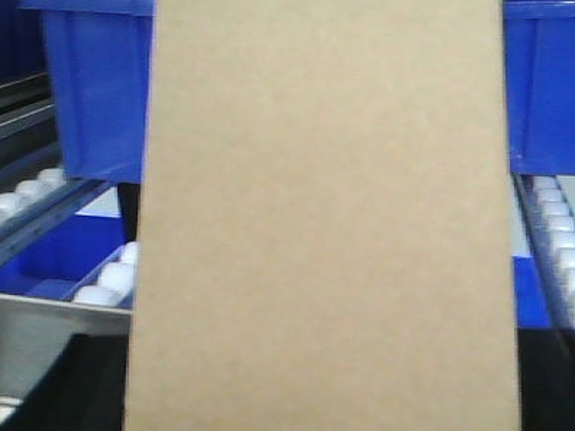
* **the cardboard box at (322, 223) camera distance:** 9.1 cm
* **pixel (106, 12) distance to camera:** 63.0 cm
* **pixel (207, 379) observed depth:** 8.9 cm
